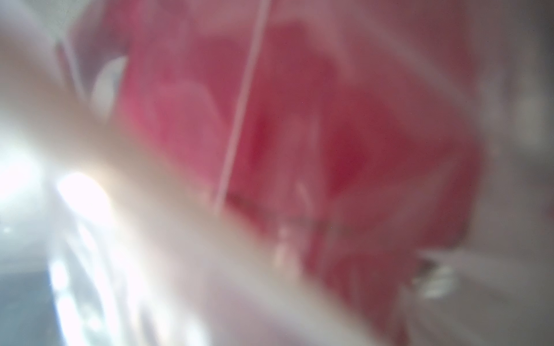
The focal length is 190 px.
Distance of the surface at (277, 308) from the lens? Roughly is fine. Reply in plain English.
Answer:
Around 3 inches.
